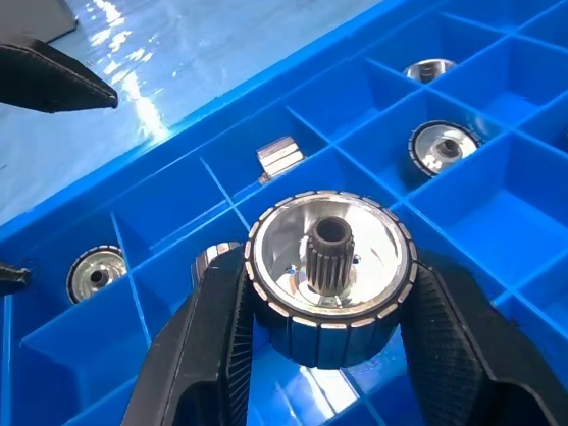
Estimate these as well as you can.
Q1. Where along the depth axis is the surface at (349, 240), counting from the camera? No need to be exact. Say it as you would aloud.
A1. Seven centimetres

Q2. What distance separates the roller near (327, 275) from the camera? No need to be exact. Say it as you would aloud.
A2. Eight centimetres

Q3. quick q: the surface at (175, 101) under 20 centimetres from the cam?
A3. No

